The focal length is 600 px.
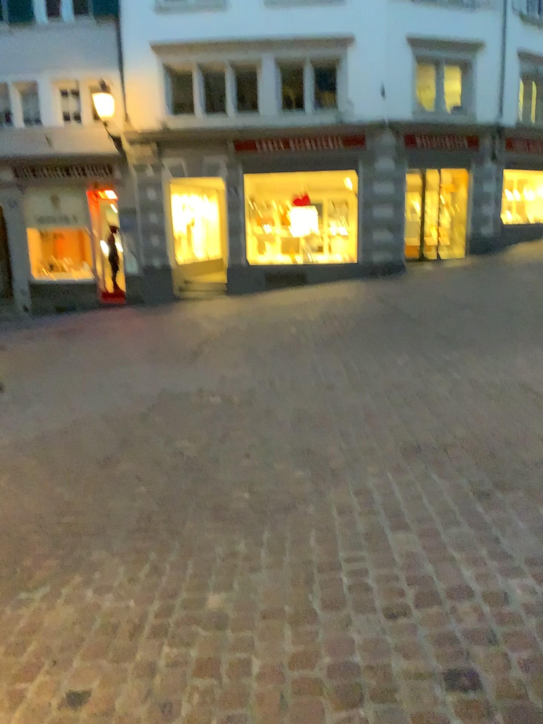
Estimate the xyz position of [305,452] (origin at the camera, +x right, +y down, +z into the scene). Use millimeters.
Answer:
(212, 595, 3617)

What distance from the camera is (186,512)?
3.04 metres

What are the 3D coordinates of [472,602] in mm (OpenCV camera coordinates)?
(665, 818, 1972)

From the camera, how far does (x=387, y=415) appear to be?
4070mm

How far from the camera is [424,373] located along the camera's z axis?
498 centimetres

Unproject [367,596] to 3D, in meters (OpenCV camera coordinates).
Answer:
(0.34, 0.85, 2.10)

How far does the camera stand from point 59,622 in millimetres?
2248

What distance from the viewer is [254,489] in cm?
319

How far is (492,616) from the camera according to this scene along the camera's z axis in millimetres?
1887

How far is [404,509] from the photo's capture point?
2705 mm

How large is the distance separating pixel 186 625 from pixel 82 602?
502 mm

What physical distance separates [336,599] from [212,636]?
450mm

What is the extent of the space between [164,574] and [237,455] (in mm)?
1316

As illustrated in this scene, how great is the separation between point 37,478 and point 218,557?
1.83 meters

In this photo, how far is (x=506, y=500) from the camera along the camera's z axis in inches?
104

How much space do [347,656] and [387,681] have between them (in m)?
0.16

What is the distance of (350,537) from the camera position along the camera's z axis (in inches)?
99.6
